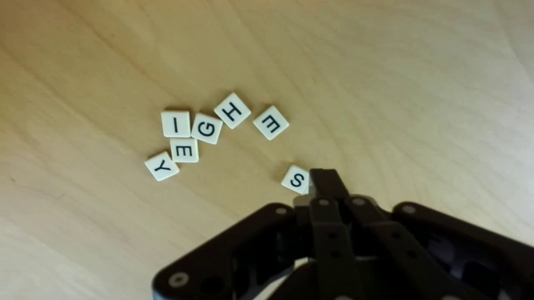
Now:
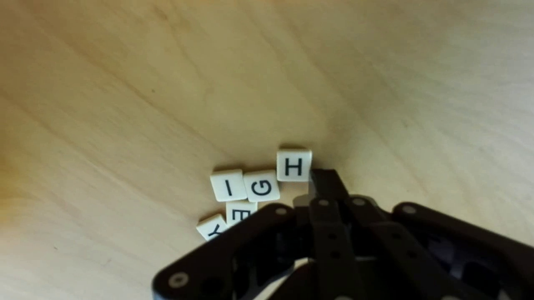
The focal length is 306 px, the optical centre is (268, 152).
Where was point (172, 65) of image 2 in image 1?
[130, 14]
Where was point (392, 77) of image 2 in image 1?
[305, 39]
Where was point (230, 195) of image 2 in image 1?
[176, 132]
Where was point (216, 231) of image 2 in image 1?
[161, 167]
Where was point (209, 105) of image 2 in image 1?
[160, 51]
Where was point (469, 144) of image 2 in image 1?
[364, 99]
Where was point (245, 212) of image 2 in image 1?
[187, 148]
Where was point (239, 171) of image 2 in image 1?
[187, 112]
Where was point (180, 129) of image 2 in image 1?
[134, 70]
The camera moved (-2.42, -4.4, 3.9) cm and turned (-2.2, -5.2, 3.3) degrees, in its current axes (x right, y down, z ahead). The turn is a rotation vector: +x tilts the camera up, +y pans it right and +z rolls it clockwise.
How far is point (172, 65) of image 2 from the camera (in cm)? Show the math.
Same point in image 1: (130, 14)
Lens distortion: small
Without the rotation = (130, 14) rotated by (2.2, 5.2, -3.3) degrees = (152, 12)
Parallax in y = 12 − 65 = -53 px
Pixels from centre = 12 − 152 = -140 px
Depth = (focal length × move down − pixels from centre × move ahead) / parallax = (306 × (-4.4) − (-140) × 3.9) / (-53) = (-1346.4 − (-546)) / (-53) = -800.4 / (-53) = 15.1 cm
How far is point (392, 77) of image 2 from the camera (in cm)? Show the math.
Same point in image 1: (305, 39)
Lens distortion: small
Without the rotation = (305, 39) rotated by (2.2, 5.2, -3.3) degrees = (327, 21)
Parallax in x = 327 − 392 = -65 px
Pixels from centre = 327 − 268 = 59 px
Depth = (focal length × move right − pixels from centre × move ahead) / parallax = (306 × (-2.42) − 59 × 3.9) / (-65) = (-740.52 − 230.1) / (-65) = -970.62 / (-65) = 14.9 cm
